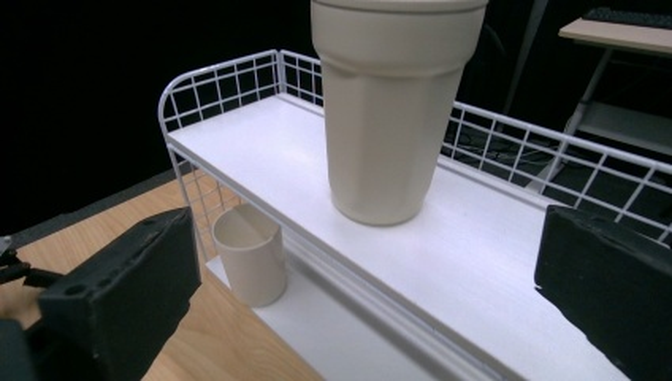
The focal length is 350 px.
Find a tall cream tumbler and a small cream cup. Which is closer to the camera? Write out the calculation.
Tall cream tumbler: at (392, 111), depth: about 18.3 cm
Small cream cup: at (249, 253), depth: about 33.5 cm
Compare the depths: 18.3 < 33.5
Closer to the camera: tall cream tumbler
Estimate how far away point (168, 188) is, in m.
0.600
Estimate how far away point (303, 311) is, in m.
0.391
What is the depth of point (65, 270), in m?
0.451
